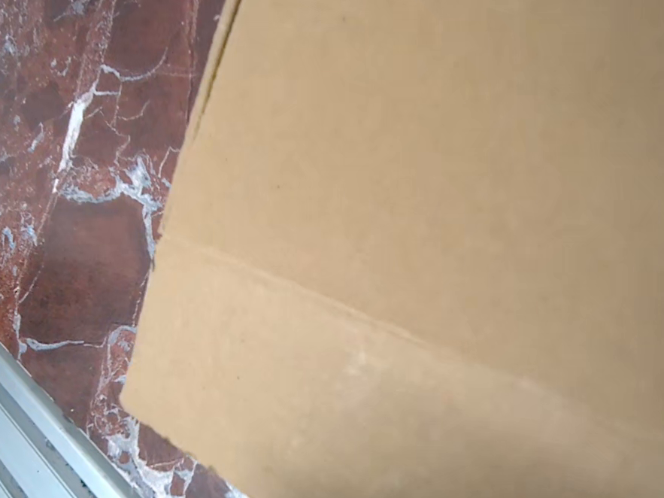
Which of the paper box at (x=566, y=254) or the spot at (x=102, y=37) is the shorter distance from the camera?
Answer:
paper box at (x=566, y=254)
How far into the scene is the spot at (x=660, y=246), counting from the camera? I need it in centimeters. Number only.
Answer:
9.1
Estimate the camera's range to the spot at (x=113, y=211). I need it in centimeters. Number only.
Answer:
22.3
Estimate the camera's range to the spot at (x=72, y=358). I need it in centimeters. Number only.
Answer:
21.9
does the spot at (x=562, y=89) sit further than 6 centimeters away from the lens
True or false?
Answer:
True.
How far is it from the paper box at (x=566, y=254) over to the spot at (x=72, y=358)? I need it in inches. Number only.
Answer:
8.2
